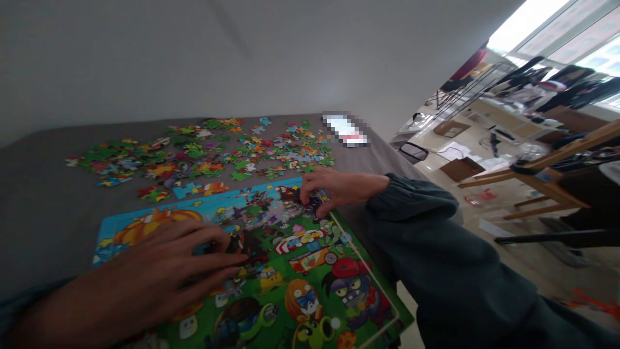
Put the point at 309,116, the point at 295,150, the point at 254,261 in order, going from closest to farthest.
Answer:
1. the point at 254,261
2. the point at 295,150
3. the point at 309,116

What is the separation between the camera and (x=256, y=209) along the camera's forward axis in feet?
0.812

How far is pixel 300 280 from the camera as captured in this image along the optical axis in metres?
0.195

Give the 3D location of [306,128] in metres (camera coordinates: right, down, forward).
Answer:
(-0.021, -0.168, 0.420)

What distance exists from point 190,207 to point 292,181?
0.166 meters

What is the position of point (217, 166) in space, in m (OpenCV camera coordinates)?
(-0.177, -0.020, 0.283)

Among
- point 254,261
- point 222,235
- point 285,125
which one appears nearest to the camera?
point 222,235

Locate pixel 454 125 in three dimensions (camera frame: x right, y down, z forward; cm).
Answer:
(192.1, -91.4, 213.4)

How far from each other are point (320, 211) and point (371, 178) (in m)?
0.110

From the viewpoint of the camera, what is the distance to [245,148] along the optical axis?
328 millimetres

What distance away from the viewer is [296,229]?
23.9 cm

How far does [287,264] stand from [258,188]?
15.7 centimetres

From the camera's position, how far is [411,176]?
0.381 m

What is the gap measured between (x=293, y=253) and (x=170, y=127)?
1.297ft

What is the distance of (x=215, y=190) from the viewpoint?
0.258 metres

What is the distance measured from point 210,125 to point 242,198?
0.245 meters

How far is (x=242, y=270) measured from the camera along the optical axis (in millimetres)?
190

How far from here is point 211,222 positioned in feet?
0.730

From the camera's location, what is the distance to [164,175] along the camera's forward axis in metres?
0.250

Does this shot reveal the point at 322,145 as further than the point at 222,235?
Yes

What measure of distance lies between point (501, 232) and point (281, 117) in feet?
6.326

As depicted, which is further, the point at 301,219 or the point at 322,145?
the point at 322,145

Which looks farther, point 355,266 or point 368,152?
point 368,152
